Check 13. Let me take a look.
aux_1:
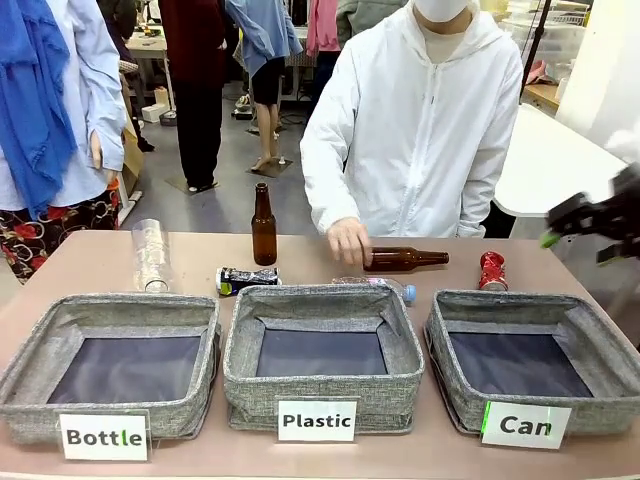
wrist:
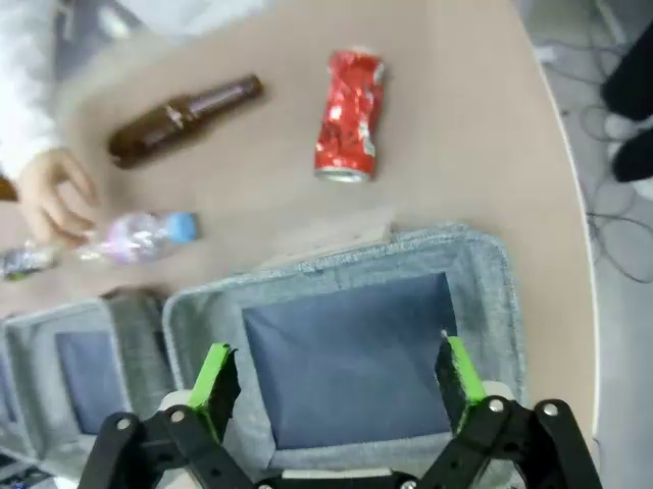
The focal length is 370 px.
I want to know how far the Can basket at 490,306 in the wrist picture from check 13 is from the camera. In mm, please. 268 millimeters
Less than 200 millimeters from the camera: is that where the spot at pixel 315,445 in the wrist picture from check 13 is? no
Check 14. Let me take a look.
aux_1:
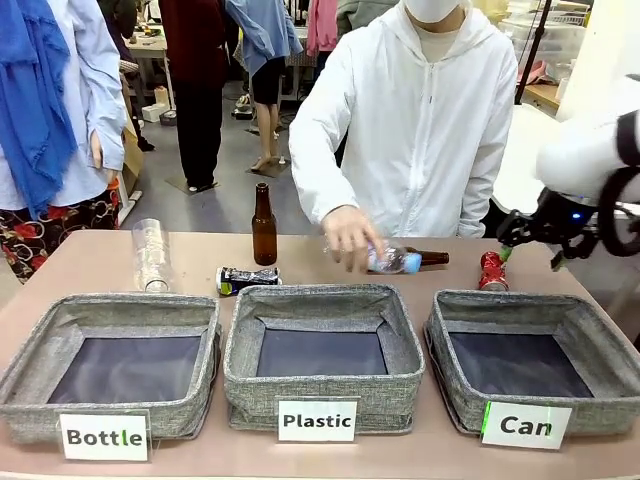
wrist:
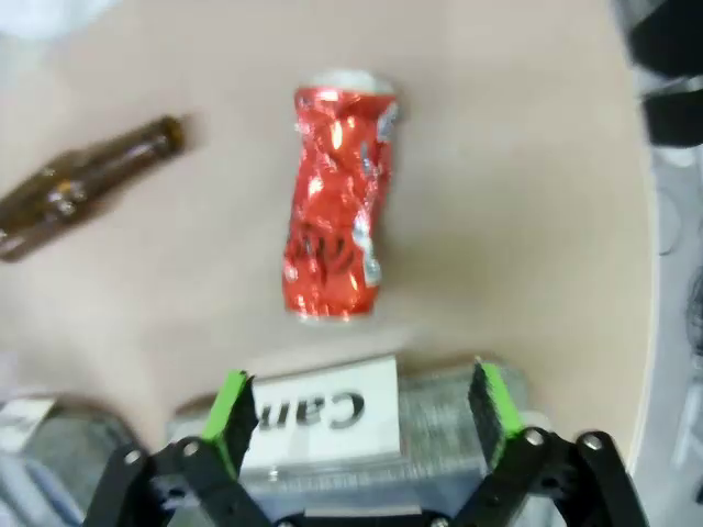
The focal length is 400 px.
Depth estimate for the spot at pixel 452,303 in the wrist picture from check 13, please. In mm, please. 319 millimeters
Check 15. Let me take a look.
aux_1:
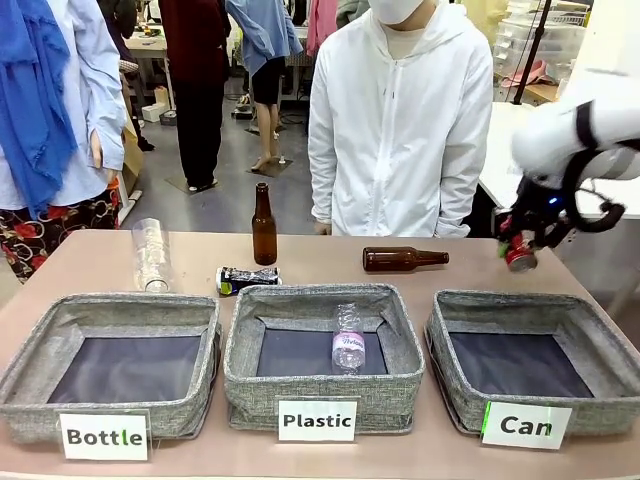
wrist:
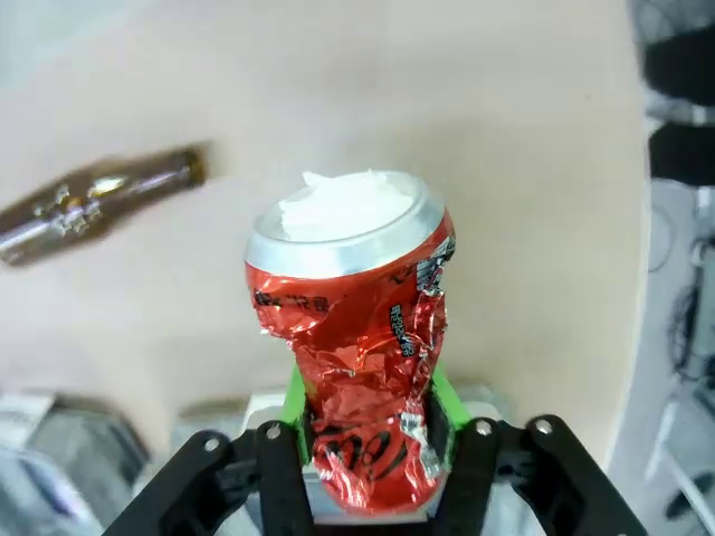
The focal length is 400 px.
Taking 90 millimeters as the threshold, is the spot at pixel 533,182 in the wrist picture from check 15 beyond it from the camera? yes
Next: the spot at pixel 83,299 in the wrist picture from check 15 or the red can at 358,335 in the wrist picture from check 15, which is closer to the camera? the red can at 358,335 in the wrist picture from check 15
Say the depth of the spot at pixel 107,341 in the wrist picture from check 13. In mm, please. 420 millimeters
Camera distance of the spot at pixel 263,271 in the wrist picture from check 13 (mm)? 282 millimeters
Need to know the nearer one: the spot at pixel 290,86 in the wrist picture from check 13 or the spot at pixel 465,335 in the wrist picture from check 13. the spot at pixel 465,335 in the wrist picture from check 13
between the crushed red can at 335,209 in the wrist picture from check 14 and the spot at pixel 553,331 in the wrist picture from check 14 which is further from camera the spot at pixel 553,331 in the wrist picture from check 14
